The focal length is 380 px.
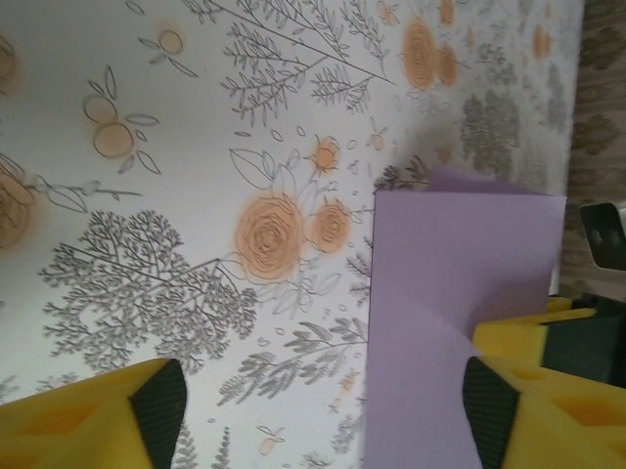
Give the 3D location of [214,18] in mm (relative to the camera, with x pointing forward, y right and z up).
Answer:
(149, -40, 85)

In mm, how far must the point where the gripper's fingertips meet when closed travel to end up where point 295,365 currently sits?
110

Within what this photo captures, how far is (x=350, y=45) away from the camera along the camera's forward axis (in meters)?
0.207

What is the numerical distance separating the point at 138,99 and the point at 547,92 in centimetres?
52.8

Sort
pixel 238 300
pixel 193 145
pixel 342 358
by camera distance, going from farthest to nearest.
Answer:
pixel 342 358 → pixel 238 300 → pixel 193 145

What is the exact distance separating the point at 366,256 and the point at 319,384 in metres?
0.079

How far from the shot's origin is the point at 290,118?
0.593 feet

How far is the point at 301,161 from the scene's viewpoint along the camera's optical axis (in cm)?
18.9

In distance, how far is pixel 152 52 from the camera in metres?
0.133

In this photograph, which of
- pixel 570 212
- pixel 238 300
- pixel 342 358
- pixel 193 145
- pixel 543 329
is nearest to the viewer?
pixel 193 145

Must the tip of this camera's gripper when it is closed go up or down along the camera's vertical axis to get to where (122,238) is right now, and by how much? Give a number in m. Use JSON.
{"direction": "up", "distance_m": 0.033}

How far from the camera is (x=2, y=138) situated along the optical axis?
0.347ft

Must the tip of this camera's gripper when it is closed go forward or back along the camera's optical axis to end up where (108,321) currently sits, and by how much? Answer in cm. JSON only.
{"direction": "forward", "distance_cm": 3.6}

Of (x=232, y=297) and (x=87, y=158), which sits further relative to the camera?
(x=232, y=297)

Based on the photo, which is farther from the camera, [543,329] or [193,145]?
[543,329]

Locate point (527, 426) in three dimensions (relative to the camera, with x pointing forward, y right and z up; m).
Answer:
(0.066, 0.037, -0.034)

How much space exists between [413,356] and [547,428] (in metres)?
0.183

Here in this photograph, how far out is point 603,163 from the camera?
0.623 meters

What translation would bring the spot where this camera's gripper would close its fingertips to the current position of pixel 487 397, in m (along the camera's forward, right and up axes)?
(-0.013, 0.035, -0.001)

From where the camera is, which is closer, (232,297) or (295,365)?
(232,297)

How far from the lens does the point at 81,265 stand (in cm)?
12.3

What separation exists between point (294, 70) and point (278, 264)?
93 mm

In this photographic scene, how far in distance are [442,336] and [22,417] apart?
210mm

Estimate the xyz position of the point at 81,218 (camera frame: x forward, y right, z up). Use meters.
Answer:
(0.122, -0.076, 0.005)

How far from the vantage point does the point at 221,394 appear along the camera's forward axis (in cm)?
16.6

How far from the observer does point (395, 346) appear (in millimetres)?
241

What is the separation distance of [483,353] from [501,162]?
244 millimetres
